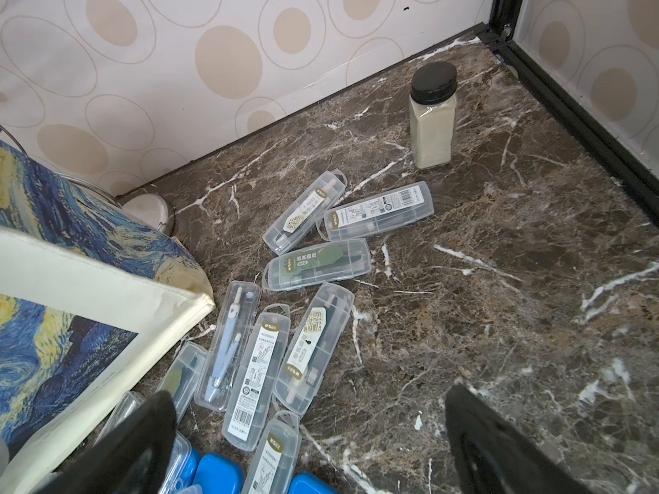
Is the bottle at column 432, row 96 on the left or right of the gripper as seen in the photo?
Right
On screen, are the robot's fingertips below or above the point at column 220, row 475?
Above
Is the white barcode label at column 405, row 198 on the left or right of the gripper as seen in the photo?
Right
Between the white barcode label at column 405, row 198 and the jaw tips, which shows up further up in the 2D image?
The white barcode label at column 405, row 198
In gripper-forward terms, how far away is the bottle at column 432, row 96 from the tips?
24.2 centimeters
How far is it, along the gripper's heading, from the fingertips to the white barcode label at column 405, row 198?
25.2 centimeters
